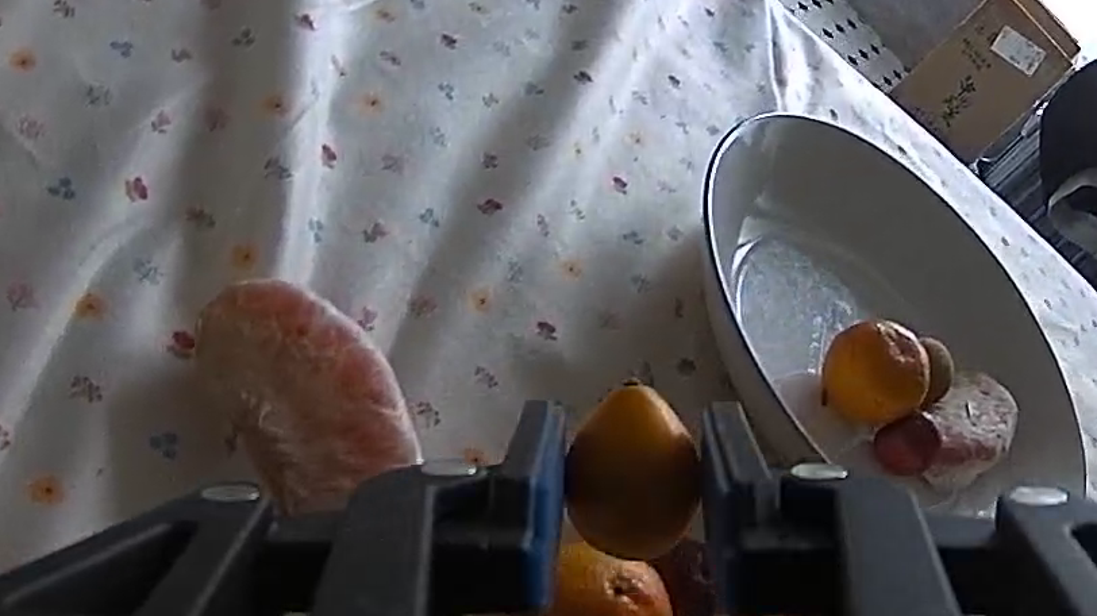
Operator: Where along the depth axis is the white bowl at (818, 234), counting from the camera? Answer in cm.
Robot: 41.8
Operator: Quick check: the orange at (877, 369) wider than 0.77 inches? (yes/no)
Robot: Yes
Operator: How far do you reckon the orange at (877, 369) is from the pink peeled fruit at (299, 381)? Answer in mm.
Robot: 206
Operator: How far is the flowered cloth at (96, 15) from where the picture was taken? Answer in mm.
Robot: 269
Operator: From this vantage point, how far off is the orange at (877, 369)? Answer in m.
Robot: 0.344
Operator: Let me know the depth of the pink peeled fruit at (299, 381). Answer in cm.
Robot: 22.0
